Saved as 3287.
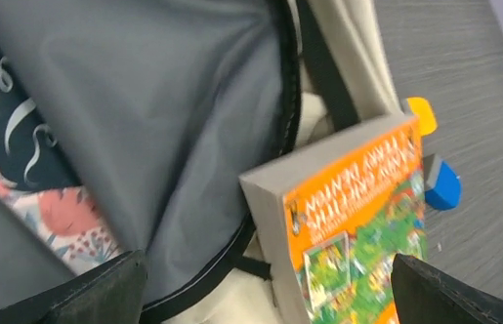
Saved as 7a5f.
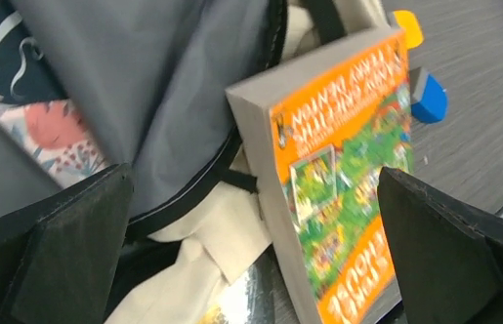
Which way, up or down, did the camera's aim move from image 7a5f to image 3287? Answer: up
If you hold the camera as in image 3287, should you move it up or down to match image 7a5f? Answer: down
